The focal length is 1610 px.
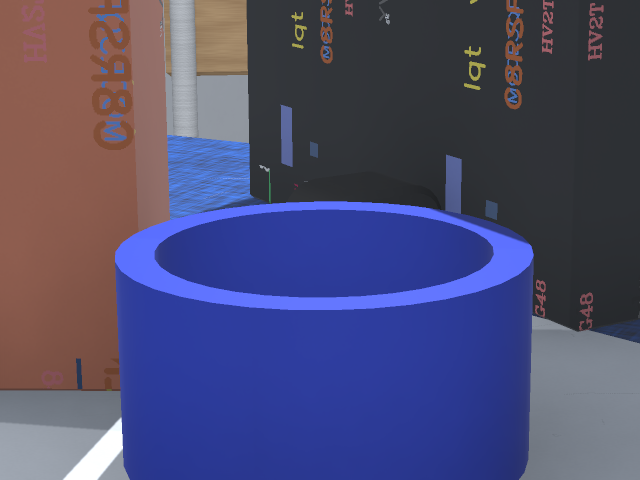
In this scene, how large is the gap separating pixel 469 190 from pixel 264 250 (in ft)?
0.375

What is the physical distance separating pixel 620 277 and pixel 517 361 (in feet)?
0.405

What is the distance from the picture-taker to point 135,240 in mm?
371

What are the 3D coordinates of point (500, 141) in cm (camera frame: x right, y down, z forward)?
(5.3, -2.9, 47.6)

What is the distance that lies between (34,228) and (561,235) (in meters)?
0.150

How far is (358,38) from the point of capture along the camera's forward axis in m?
0.539

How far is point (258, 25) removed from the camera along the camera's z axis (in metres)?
0.601

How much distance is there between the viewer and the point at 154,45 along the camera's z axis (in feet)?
1.409

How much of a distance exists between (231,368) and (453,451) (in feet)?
0.163

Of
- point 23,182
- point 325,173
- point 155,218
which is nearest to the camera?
point 23,182

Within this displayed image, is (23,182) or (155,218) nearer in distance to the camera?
(23,182)

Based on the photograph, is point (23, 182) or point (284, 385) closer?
point (284, 385)

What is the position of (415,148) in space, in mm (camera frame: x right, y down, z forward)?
(31, -29, 518)

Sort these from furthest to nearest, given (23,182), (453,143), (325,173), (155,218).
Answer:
(325,173), (453,143), (155,218), (23,182)

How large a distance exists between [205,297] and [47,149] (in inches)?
3.56

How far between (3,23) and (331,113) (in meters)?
0.190

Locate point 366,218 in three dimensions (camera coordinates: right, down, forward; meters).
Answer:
(0.011, -0.005, 0.397)

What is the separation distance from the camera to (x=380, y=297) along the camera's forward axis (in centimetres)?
32.5

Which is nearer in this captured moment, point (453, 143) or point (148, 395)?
point (148, 395)

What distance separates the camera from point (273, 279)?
401 millimetres

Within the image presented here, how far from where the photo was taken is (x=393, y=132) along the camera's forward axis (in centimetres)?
52.8

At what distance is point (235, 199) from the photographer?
62.4 cm

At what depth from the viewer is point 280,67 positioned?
1.936 feet
